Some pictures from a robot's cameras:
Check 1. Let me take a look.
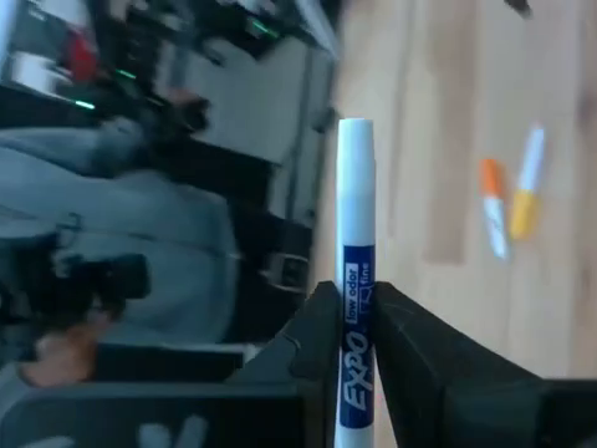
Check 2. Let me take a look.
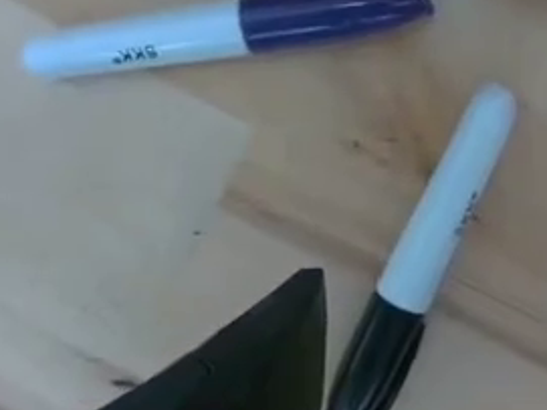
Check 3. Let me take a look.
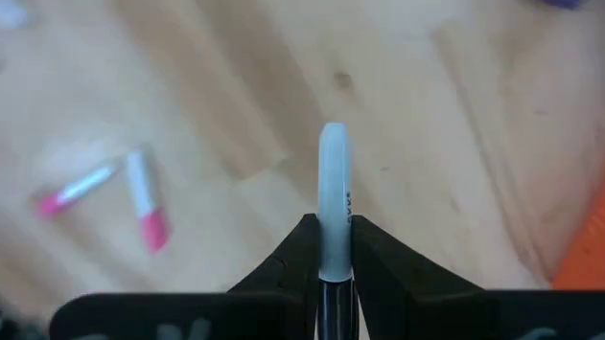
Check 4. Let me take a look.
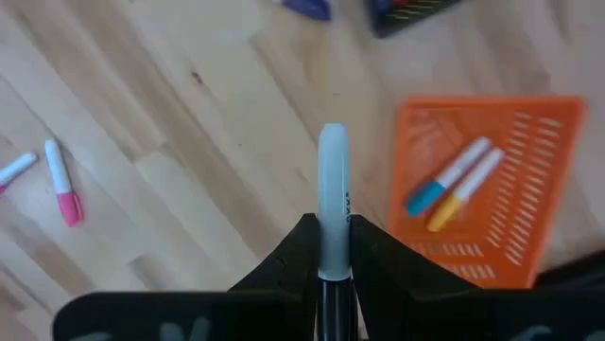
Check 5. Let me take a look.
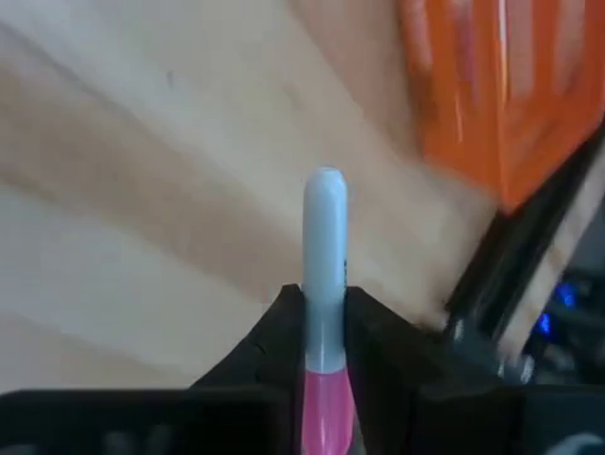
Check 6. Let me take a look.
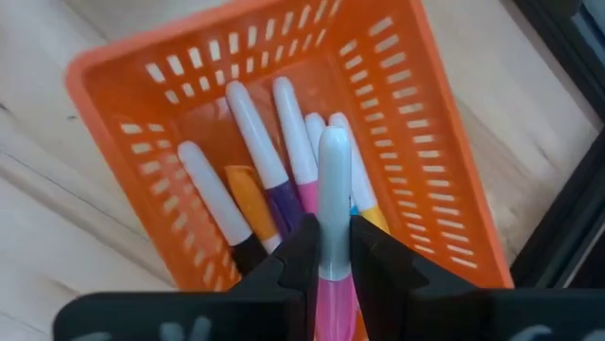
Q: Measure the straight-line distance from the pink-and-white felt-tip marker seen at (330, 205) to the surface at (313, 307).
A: 0.032 m
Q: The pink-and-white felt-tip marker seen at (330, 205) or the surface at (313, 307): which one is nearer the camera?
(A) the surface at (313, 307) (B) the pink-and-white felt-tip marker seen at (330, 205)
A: (A) the surface at (313, 307)
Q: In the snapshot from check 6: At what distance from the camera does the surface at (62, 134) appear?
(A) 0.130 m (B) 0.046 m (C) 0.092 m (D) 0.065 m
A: (A) 0.130 m
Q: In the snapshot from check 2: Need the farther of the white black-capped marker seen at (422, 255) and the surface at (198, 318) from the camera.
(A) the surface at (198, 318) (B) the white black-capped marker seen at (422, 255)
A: (A) the surface at (198, 318)
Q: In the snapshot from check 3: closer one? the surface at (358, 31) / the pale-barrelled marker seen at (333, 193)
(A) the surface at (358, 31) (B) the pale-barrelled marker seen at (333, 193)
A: (B) the pale-barrelled marker seen at (333, 193)
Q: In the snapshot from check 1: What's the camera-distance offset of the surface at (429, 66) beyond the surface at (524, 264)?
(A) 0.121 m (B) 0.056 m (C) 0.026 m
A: (A) 0.121 m
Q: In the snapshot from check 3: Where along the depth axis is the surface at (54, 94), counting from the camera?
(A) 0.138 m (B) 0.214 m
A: (B) 0.214 m
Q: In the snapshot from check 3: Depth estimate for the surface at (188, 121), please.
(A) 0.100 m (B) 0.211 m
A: (B) 0.211 m
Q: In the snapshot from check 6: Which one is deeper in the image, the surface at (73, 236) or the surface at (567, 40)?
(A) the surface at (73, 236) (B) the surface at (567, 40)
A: (B) the surface at (567, 40)
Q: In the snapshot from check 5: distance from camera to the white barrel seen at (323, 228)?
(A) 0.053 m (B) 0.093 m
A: (B) 0.093 m
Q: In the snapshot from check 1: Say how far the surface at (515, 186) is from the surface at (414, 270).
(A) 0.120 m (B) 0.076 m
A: (A) 0.120 m
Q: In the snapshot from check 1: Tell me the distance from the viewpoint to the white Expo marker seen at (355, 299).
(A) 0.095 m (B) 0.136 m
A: (A) 0.095 m
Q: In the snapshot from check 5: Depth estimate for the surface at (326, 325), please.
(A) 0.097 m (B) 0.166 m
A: (A) 0.097 m
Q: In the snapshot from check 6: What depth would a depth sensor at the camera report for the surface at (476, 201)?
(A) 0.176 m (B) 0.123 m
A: (B) 0.123 m
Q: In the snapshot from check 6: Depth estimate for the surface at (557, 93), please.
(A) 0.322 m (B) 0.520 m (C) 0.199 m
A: (C) 0.199 m
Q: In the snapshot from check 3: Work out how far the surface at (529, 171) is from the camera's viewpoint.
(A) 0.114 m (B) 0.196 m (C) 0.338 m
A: (B) 0.196 m
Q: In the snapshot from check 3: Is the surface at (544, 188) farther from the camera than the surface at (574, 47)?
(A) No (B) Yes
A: (B) Yes
